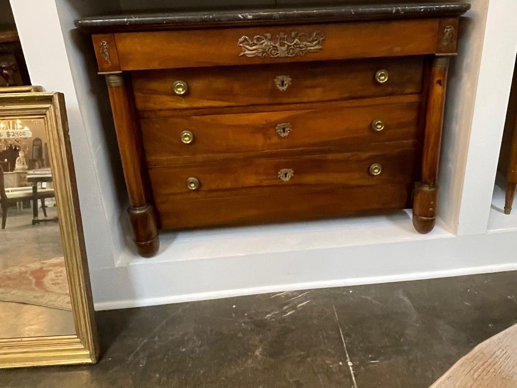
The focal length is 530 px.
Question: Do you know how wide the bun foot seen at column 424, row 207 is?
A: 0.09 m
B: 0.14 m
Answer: A

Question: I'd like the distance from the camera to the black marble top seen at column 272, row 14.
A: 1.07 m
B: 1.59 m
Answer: B

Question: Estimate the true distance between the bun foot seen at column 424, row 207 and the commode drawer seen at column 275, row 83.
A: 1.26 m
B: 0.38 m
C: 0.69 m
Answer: C

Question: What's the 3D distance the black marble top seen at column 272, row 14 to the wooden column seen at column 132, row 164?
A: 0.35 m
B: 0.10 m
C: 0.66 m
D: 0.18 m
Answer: C

